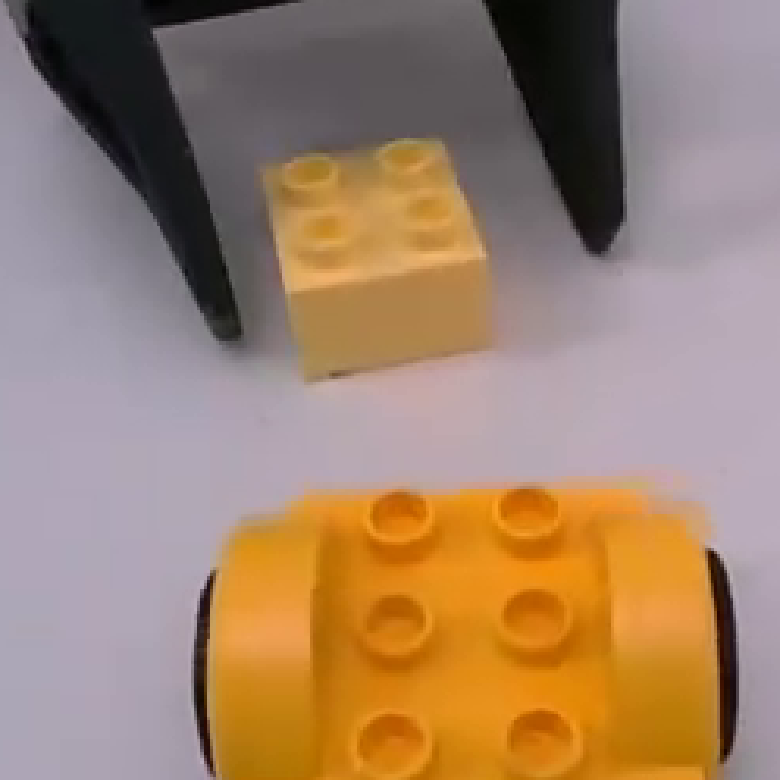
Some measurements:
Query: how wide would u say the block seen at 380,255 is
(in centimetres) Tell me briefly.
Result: Somewhere near 3.1 cm.
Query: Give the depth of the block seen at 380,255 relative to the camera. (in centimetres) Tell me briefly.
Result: Somewhere near 19.2 cm.
